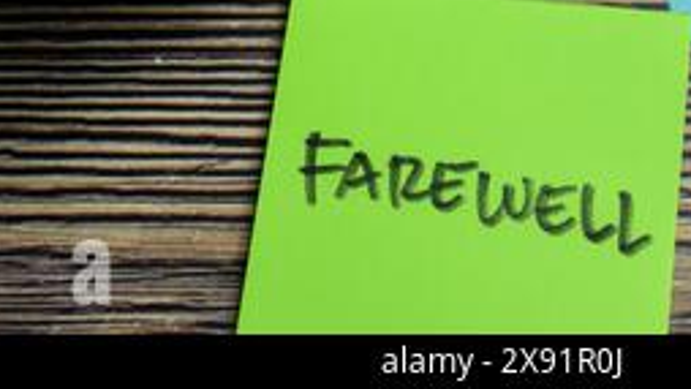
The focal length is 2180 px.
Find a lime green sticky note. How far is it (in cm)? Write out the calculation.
Pixel: (469, 164)
Endpoints: (262, 191), (681, 142)
Apparent size = √((681 − 262)² + (191 − 142)²) = 422 px
Real size ≈ 7.9 cm
Distance from the camera = focal length × real size ÷ apparent size = 2180 × 7.9 ÷ 422 = 40.8 cm
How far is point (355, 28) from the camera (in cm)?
41.4
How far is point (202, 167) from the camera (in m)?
0.41
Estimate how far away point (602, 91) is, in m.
0.41
